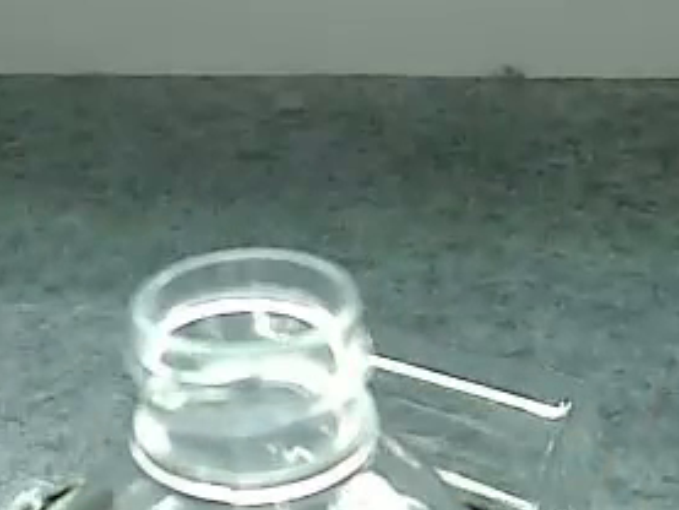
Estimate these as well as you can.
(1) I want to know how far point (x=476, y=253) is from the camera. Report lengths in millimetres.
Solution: approximately 363 mm
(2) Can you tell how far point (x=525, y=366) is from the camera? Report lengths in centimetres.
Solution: approximately 31.5 cm
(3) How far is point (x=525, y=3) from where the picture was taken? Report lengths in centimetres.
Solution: approximately 44.7 cm
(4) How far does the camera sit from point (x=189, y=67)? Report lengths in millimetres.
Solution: approximately 487 mm
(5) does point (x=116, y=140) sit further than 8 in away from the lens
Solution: yes
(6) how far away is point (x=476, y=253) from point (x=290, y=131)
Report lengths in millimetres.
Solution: approximately 110 mm
